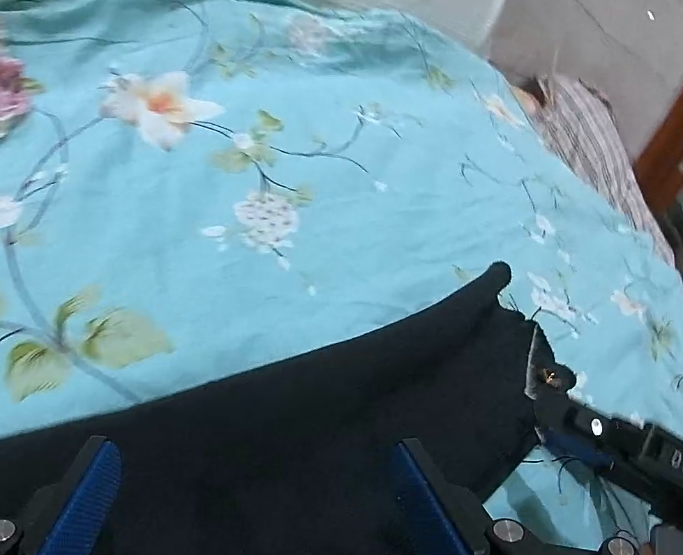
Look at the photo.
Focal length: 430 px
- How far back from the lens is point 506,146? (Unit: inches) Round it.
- 22 inches
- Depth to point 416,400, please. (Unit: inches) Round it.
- 9 inches
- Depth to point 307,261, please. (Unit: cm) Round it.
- 29 centimeters
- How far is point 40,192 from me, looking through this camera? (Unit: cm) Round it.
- 23 centimeters
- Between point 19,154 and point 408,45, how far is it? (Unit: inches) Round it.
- 21 inches
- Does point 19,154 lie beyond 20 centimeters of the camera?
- yes
